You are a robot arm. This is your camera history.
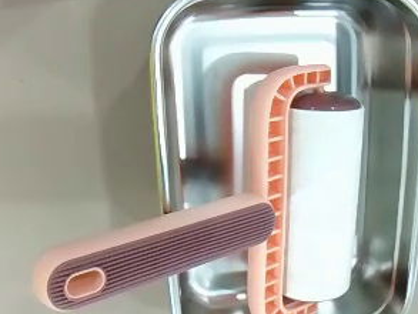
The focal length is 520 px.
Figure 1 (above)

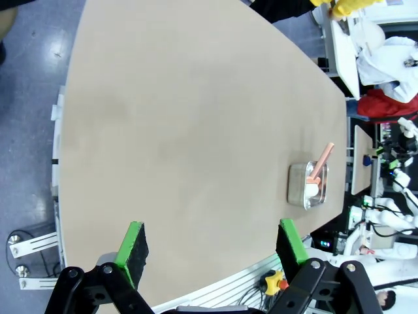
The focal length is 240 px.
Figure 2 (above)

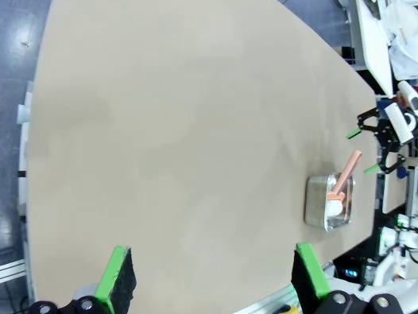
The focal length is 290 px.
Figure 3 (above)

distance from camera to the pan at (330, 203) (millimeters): 600
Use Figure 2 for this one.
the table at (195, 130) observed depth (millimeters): 376
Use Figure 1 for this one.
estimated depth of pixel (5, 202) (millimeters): 267
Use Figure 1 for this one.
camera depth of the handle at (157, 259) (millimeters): 200
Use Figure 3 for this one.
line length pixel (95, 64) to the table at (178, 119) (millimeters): 126
